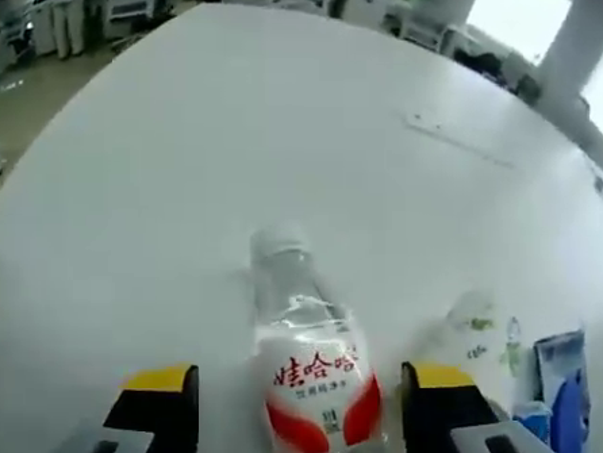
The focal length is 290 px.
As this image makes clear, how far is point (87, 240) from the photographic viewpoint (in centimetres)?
16.3

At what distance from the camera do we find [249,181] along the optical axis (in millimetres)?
224

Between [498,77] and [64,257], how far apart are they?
283.8 centimetres

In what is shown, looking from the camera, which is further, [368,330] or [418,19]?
[418,19]

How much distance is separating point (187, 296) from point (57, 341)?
0.315ft

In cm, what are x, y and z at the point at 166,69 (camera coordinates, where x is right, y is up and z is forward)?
(-18.2, 22.0, 32.3)

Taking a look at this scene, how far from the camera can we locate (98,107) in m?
0.253

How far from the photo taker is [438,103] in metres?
0.436

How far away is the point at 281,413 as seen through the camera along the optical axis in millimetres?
92

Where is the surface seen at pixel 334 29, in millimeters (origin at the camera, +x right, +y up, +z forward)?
(87, 501, 599)

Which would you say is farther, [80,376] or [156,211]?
[156,211]

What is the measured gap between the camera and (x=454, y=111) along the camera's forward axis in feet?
1.437

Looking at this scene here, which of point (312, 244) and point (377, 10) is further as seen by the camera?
point (377, 10)

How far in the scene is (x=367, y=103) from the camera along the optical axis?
354 mm

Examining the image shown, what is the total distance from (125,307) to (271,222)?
0.116m

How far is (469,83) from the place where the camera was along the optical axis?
63.1 centimetres

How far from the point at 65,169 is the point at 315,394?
0.884ft

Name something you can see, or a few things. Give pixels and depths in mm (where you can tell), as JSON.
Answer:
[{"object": "blue packet", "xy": [563, 388]}, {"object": "clear water bottle", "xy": [315, 379]}, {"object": "big white round table", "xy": [237, 142], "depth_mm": 250}, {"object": "flat white strip", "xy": [453, 135], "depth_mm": 369}]
